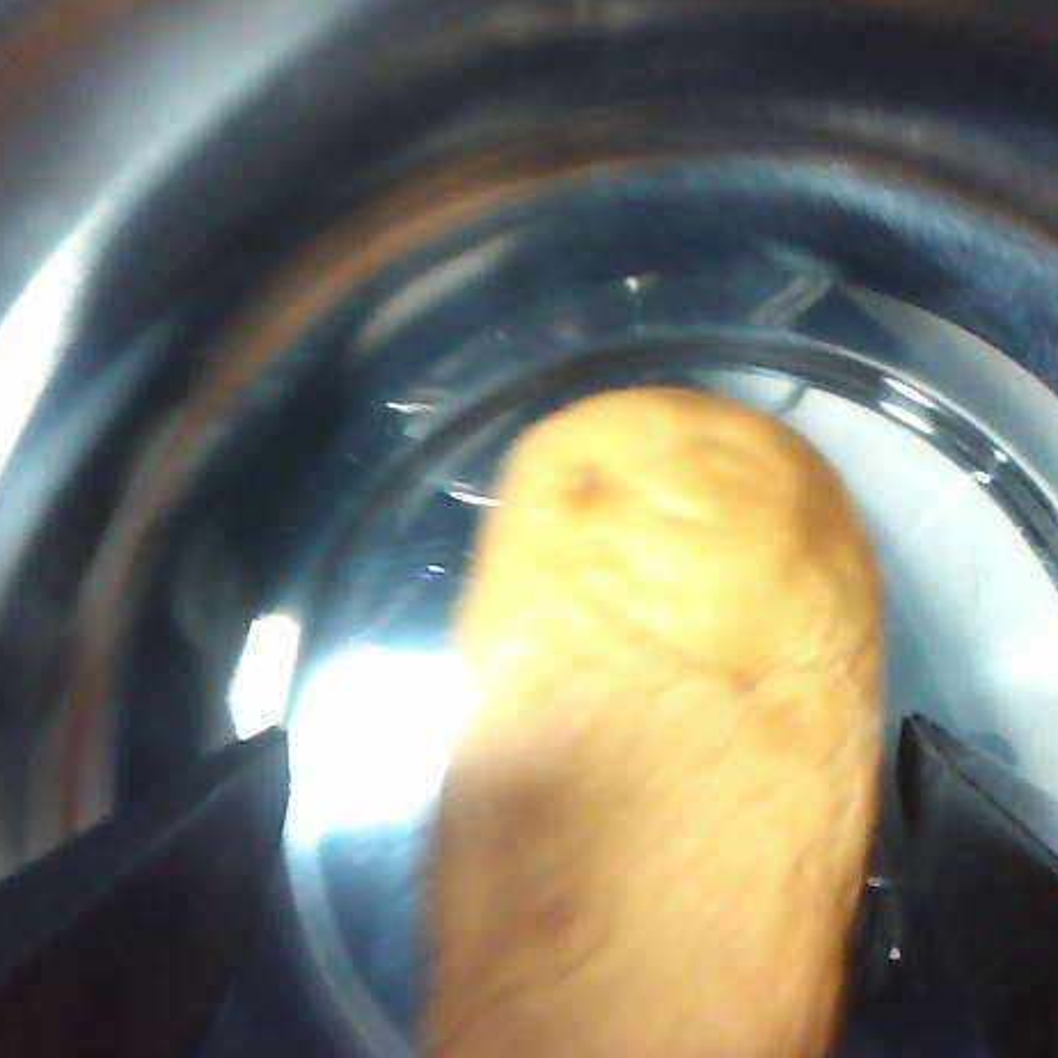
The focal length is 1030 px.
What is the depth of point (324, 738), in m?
0.169
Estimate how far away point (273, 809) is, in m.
0.119
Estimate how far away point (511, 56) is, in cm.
11.3
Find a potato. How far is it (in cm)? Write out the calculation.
Position in the image: (660, 795)
Edge pixels: (469, 719), (879, 735)
Apparent span = √((879 - 469)² + (735 - 719)²) = 410 px
Real span ≈ 4.2 cm
Depth = focal length · real span / apparent span = 1030 · 4.2 / 410 = 10.6 cm
